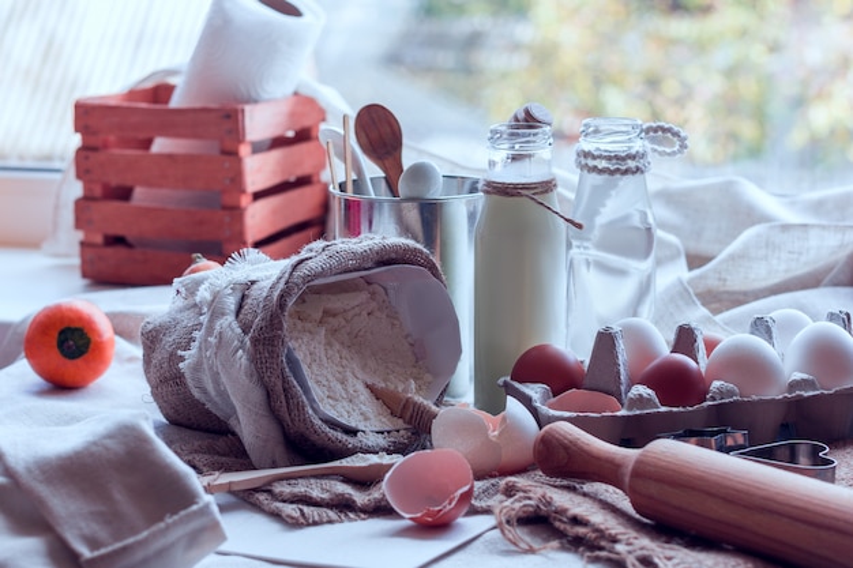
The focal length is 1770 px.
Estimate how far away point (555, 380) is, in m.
1.152
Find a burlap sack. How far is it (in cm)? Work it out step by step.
Location: (256, 356)
Edge pixels: (164, 416), (425, 249)
Apparent size = √((425 − 164)² + (416 − 249)²) = 310 px
Actual size ≈ 19.3 cm
Distance = focal length × actual size ÷ apparent size = 1770 × 19.3 ÷ 310 = 110.2 cm
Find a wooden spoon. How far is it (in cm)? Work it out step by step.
Location: (337, 467)
Edge pixels: (202, 484), (399, 458)
Apparent size = √((399 − 202)² + (484 − 458)²) = 199 px
Actual size ≈ 12.2 cm
Distance = focal length × actual size ÷ apparent size = 1770 × 12.2 ÷ 199 = 108.5 cm
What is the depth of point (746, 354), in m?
1.128
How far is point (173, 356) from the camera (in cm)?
114.4
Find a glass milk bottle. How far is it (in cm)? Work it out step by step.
Location: (515, 259)
Edge pixels: (499, 412), (529, 125)
Apparent size = √((529 − 499)² + (412 − 125)²) = 289 px
Actual size ≈ 19.5 cm
Distance = focal length × actual size ÷ apparent size = 1770 × 19.5 ÷ 289 = 119.4 cm
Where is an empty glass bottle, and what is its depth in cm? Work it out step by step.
Location: (613, 226)
Edge pixels: (586, 357), (627, 120)
Apparent size = √((627 − 586)² + (357 − 120)²) = 241 px
Actual size ≈ 17.0 cm
Distance = focal length × actual size ÷ apparent size = 1770 × 17.0 ÷ 241 = 124.9 cm
